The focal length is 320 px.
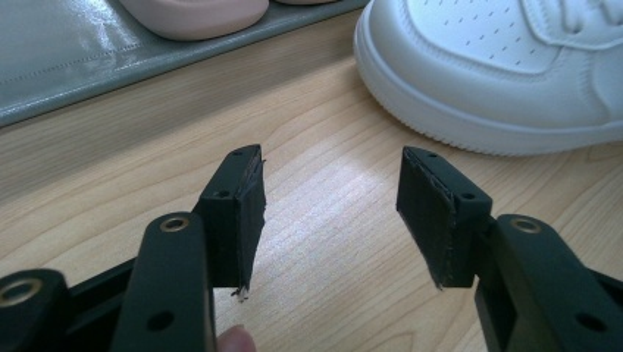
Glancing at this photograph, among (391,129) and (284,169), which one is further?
(391,129)

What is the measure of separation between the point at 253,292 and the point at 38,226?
0.100 m

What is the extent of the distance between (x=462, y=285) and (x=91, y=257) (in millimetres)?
146

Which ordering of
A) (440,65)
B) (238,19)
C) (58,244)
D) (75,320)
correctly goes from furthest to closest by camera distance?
(238,19), (440,65), (58,244), (75,320)

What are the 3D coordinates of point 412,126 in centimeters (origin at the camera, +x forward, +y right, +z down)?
(19.9, 6.3, -3.1)

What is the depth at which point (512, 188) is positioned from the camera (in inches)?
7.59

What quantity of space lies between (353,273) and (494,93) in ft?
0.408

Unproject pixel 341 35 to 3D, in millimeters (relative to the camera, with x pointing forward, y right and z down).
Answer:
(244, 23, -108)

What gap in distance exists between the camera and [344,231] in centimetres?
16.2

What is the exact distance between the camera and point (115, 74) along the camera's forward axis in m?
0.185

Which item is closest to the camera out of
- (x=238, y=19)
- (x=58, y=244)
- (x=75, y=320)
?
(x=75, y=320)

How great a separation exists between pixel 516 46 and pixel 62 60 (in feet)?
0.845

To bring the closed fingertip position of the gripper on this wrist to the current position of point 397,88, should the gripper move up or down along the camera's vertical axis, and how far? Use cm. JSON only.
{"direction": "up", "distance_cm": 4.8}

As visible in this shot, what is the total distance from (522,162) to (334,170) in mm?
126

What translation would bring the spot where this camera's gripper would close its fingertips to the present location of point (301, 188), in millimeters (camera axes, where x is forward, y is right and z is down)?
(64, -10, 11)

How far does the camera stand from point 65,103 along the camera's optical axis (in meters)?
0.173

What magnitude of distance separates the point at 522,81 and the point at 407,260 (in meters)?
0.114

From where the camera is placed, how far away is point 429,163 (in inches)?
3.79

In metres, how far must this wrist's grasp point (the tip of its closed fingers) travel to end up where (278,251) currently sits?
0.064

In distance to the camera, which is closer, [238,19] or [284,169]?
[284,169]

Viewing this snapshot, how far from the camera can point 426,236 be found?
9.3cm

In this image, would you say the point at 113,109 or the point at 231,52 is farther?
the point at 231,52

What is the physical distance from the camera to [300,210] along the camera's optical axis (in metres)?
0.165

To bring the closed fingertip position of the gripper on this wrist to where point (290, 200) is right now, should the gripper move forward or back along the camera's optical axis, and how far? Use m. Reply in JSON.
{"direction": "forward", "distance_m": 0.059}

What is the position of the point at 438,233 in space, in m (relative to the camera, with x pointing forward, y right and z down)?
(0.086, 0.034, 0.016)

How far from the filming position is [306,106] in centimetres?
20.2

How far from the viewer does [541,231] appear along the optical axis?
0.227 ft
